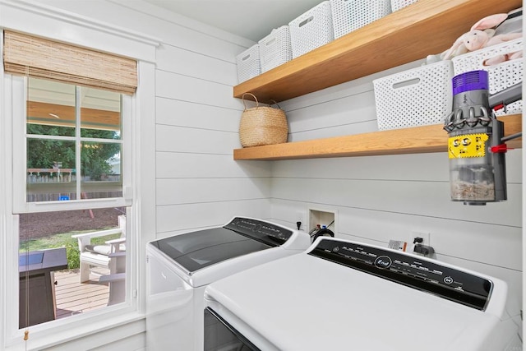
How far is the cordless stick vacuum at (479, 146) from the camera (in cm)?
69.7
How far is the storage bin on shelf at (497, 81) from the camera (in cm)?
89.2
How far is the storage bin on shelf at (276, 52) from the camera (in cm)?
176.0
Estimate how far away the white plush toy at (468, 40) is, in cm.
96.5
